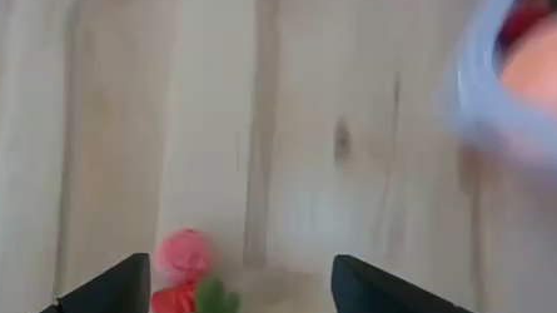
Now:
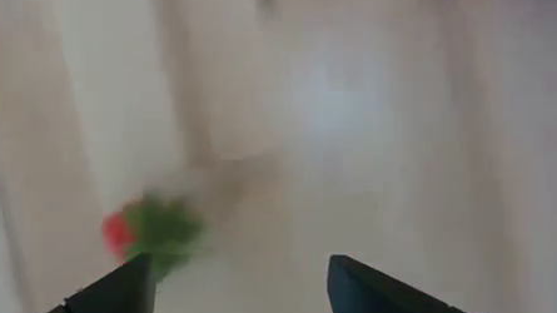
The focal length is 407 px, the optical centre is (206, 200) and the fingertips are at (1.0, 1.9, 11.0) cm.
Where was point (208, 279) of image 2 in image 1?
out of view
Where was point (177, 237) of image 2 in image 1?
out of view
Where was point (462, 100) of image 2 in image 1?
[475, 268]
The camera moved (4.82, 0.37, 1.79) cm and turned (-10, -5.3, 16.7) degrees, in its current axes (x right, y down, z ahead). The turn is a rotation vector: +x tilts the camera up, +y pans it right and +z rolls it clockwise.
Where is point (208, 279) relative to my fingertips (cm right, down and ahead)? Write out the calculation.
In image 1: out of view, so can't triangulate
Depth by eye ≈ 19.4 cm
Right of the camera = (x − centre x) × depth / focal length = (208 − 206) × 19.4 / 407 = 0.1 cm
Down from the camera = (y − centre y) × depth / focal length = (279 − 200) × 19.4 / 407 = 3.8 cm
From the fingertips = (right, down, depth) − fingertips = (0.1, 3.8, 19.4) − (1.0, 1.9, 11.0) = (-0.9, 1.9, 8.4) cm
If I closed now, would that point be between the fingertips? no
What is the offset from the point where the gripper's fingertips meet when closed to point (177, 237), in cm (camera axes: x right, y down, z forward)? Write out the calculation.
In image 1: out of view, so can't triangulate
Depth by eye ≈ 19.3 cm
Right of the camera = (x − centre x) × depth / focal length = (177 − 206) × 19.3 / 407 = -1.4 cm
Down from the camera = (y − centre y) × depth / focal length = (237 − 200) × 19.3 / 407 = 1.8 cm
From the fingertips = (right, down, depth) − fingertips = (-1.4, 1.8, 19.3) − (1.0, 1.9, 11.0) = (-2.4, -0.1, 8.3) cm
If I closed now, would that point be between the fingertips? no
